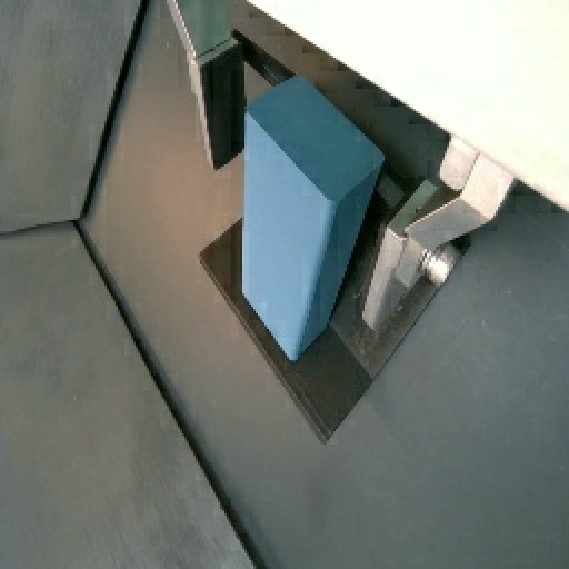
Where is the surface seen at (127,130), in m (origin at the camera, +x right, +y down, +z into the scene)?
(-0.139, -0.107, 0.318)

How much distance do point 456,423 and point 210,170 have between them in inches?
8.26

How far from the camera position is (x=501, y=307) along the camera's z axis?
0.563 ft

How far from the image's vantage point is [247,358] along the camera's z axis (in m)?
0.261

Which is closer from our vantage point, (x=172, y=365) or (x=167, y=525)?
(x=167, y=525)

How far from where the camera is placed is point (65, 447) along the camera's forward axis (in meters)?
0.289

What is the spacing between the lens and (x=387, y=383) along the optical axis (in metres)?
0.205

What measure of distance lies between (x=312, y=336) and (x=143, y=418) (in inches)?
7.06

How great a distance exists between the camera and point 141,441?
290 millimetres

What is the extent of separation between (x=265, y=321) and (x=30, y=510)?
23.3cm

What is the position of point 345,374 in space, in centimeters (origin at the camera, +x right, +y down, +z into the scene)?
(4.0, 4.0, 20.4)

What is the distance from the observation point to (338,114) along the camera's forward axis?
0.141m

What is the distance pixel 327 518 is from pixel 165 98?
274 millimetres

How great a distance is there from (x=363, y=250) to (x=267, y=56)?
9.3 centimetres

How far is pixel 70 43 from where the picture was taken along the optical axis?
29.6 cm

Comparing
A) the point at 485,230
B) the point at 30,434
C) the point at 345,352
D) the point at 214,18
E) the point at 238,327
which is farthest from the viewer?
the point at 30,434

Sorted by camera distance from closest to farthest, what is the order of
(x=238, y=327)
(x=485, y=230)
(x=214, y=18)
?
(x=214, y=18), (x=485, y=230), (x=238, y=327)

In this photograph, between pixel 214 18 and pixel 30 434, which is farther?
pixel 30 434

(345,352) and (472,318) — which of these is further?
(345,352)

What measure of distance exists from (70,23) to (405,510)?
0.376m

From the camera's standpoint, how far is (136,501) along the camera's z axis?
27.4cm

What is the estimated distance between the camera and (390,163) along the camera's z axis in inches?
7.73

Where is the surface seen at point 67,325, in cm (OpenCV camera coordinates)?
(-20.1, 3.0, 32.9)
